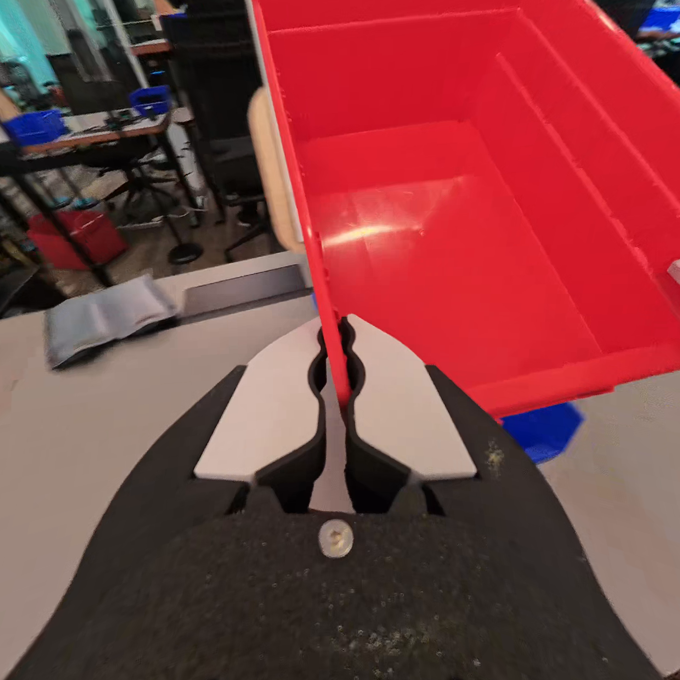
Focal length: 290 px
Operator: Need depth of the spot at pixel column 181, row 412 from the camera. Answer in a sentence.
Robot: In this image, the depth of the spot at pixel column 181, row 412 is roughly 42.6 cm.
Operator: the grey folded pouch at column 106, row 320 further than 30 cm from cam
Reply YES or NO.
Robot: YES.
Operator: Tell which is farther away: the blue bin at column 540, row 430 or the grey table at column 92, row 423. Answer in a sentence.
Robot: Of the two, the blue bin at column 540, row 430 and the grey table at column 92, row 423, the farther is the grey table.
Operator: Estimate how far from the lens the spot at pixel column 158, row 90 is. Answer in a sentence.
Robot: From where the picture was taken, the spot at pixel column 158, row 90 is about 198.7 cm away.
